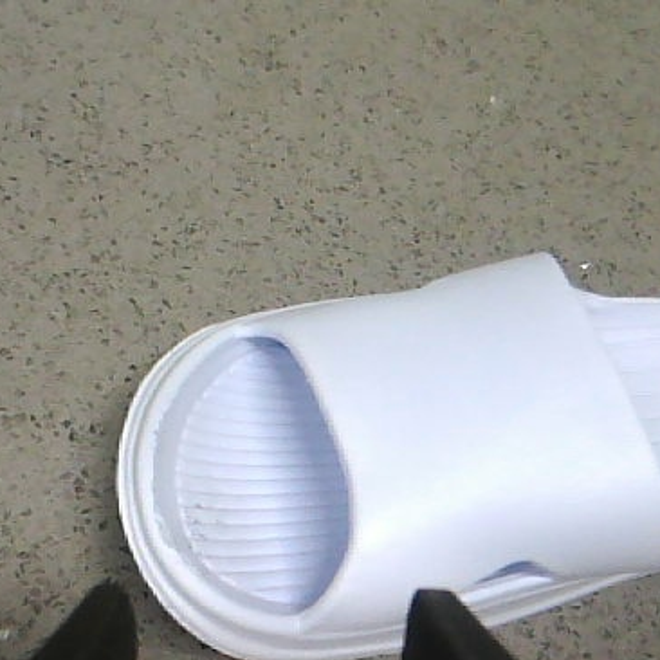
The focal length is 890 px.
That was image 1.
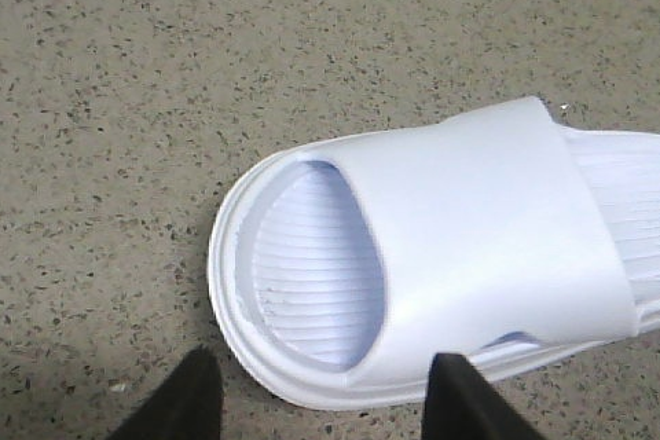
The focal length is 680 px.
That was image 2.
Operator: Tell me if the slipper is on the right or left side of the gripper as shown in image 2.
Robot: right
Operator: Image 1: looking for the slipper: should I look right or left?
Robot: right
